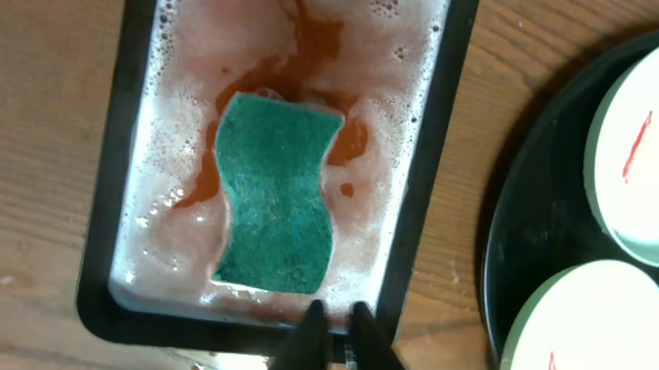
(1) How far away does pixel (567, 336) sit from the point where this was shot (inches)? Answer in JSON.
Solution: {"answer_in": 12}
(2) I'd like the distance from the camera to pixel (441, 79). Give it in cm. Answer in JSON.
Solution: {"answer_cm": 24}
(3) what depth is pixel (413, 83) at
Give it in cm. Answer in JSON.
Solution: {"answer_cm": 24}
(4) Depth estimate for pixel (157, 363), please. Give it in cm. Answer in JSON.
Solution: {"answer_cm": 24}
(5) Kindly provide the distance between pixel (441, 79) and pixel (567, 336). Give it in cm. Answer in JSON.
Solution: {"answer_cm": 24}
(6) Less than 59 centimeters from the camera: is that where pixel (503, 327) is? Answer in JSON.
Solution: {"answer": true}
